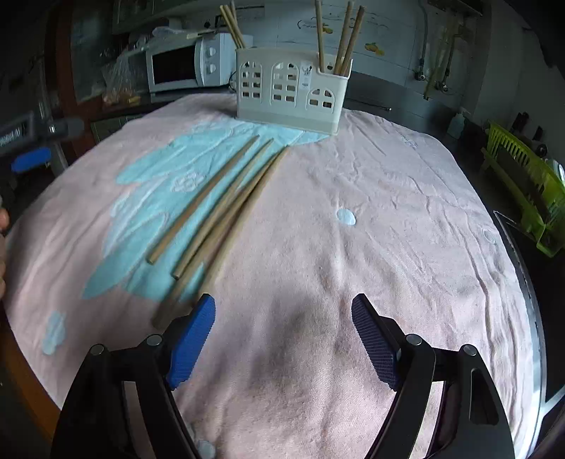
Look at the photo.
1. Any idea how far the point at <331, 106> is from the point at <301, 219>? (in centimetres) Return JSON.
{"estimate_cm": 23.5}
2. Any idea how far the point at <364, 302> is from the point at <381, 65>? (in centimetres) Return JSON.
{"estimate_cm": 114.7}
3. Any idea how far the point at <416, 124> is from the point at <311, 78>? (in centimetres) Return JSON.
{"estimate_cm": 91.9}
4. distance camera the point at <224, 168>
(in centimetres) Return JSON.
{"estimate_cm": 23.4}
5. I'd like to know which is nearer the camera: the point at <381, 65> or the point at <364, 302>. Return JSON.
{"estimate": "point at <364, 302>"}
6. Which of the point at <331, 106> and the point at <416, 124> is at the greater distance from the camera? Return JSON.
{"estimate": "point at <416, 124>"}
